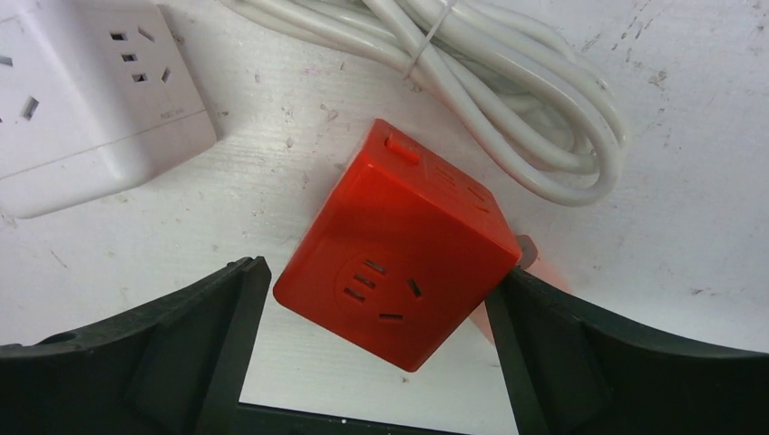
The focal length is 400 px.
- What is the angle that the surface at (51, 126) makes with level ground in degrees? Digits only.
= 1
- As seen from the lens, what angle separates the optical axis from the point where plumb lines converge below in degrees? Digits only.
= 25
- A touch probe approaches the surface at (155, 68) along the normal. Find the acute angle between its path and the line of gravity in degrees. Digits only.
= 88
